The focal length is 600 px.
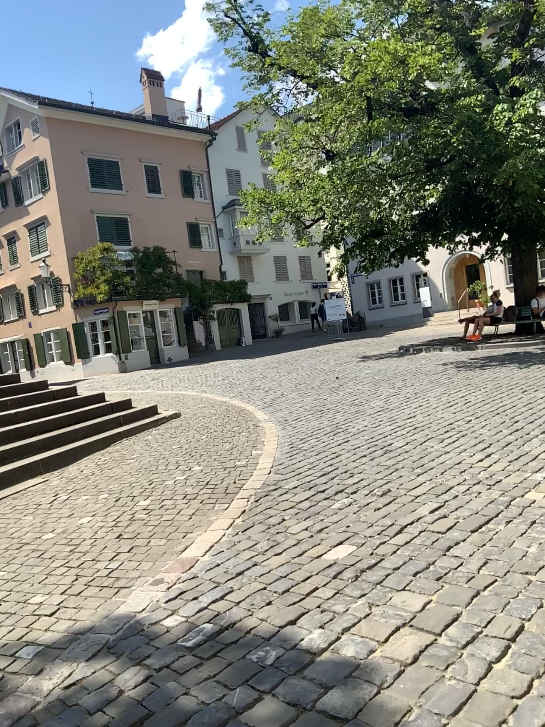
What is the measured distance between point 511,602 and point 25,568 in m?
2.70

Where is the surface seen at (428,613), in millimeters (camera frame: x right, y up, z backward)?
(655, -1064, -2555)

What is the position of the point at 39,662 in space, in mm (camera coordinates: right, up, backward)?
(-1012, -1299, -2617)

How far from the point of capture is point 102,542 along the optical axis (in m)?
3.94

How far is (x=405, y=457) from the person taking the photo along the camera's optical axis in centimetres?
499

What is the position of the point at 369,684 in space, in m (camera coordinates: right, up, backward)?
(0.34, -1.14, -2.14)

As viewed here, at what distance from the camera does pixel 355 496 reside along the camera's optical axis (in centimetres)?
420

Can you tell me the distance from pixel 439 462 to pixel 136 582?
251 cm

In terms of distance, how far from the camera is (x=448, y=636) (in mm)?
2361

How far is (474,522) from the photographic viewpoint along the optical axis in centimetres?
347

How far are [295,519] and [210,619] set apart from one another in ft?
4.09

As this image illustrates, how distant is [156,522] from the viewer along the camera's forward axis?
166 inches

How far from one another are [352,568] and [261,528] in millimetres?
921

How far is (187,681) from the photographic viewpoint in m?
2.30

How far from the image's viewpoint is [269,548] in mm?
3531

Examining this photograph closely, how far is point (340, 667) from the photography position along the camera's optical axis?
7.41 feet
